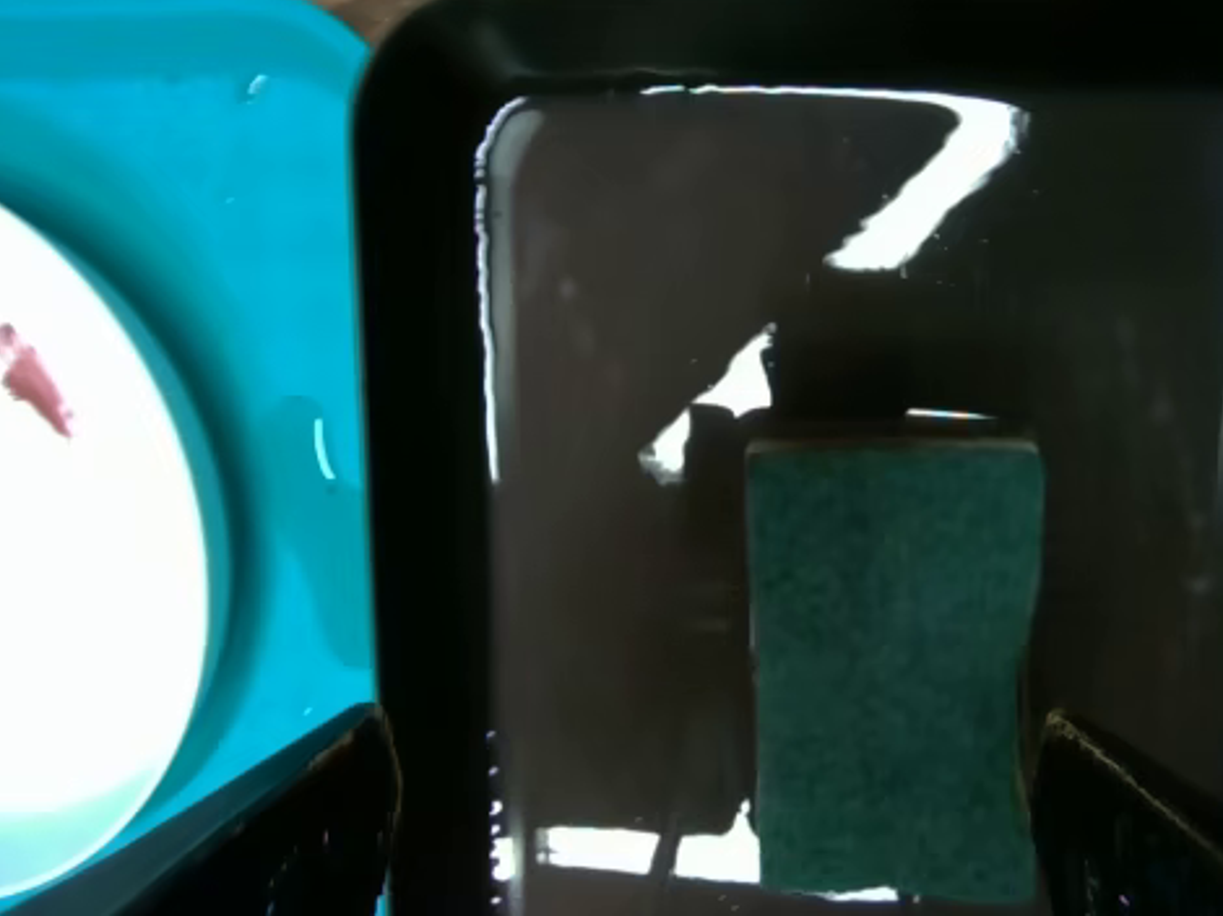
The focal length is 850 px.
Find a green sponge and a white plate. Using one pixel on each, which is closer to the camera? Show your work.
Green sponge: pixel (893, 524), depth ≈ 15.7 cm
White plate: pixel (45, 524), depth ≈ 21.6 cm
Compare the depths: 15.7 < 21.6
Answer: green sponge
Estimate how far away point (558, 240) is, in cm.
18.8
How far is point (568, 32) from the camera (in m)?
0.161
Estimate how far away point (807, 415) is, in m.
0.186
